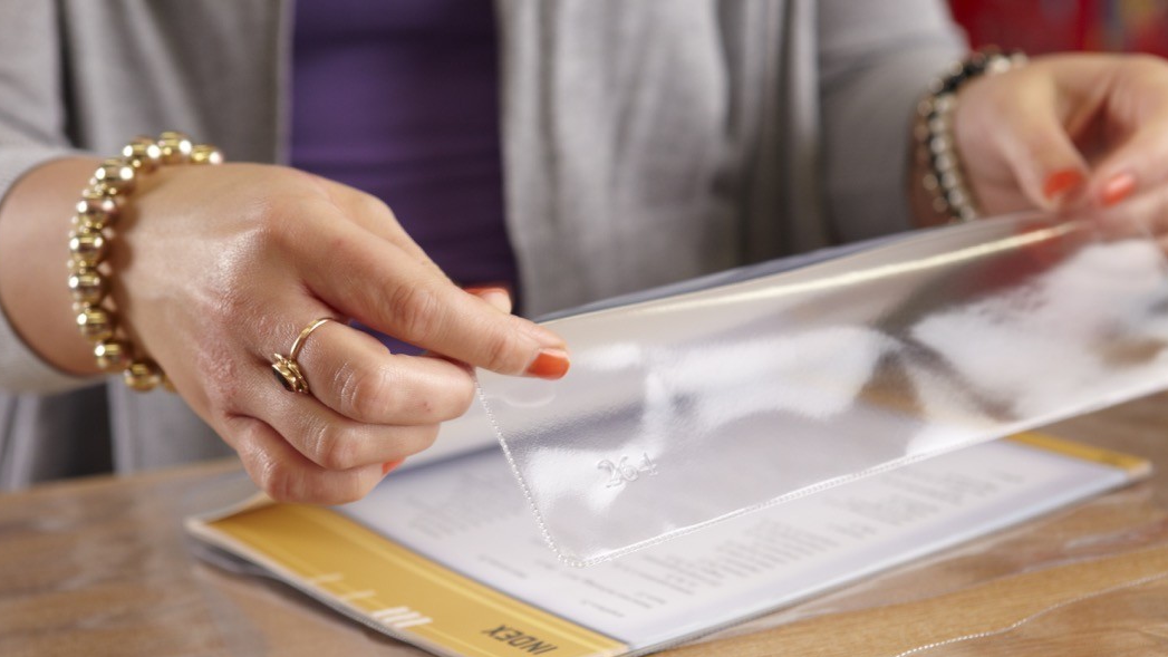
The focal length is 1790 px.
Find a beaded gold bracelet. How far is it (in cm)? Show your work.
Location: (97, 249)
Endpoints: (99, 369), (137, 136)
Apparent size = √((137 - 99)² + (369 - 136)²) = 236 px
Physical size ≈ 7.0 cm
Depth = focal length × physical size / apparent size = 1790 × 7.0 / 236 = 53.1 cm
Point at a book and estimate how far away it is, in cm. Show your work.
Location: (636, 601)
Endpoints: (201, 541), (1145, 474)
Apparent size = √((1145 - 201)² + (541 - 474)²) = 946 px
Physical size ≈ 28.0 cm
Depth = focal length × physical size / apparent size = 1790 × 28.0 / 946 = 53.0 cm
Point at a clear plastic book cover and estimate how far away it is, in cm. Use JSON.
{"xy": [839, 370], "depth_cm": 50.3}
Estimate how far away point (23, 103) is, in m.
0.678
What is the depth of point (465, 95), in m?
0.779
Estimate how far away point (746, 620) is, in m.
0.491
